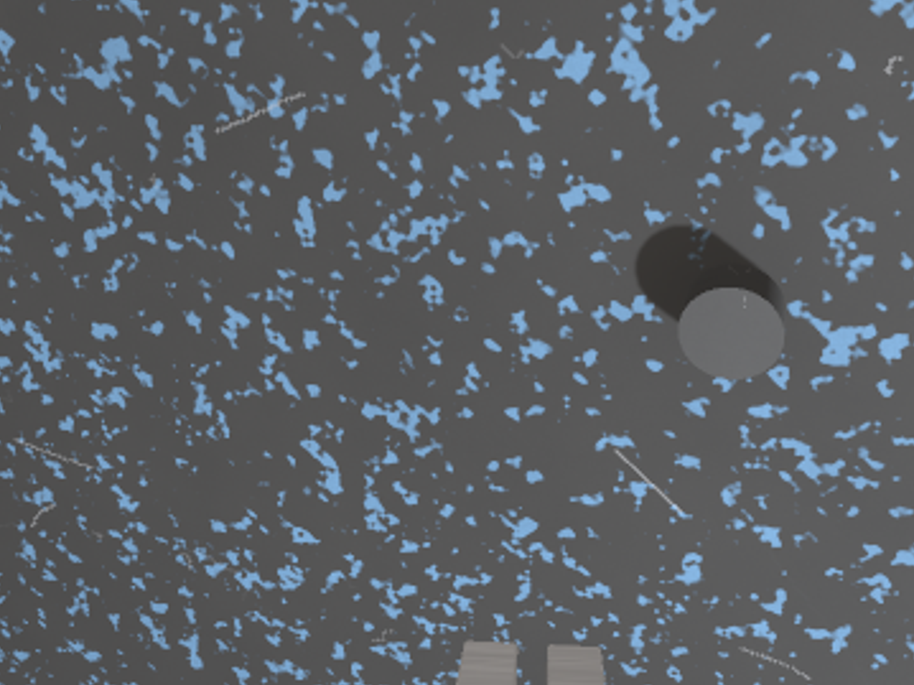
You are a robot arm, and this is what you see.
> Is the cap seen at (731,322) leftward or rightward of the gripper?
Confirmed: right.
> Is the gripper currently to the right of the spot at pixel (734,355), so that it must move left? Yes or no?
No.
> How far must I push the gripper forward so the fingertips line up with the spot at pixel (734,355)? A rough figure will do.
101 millimeters from the fingertips.
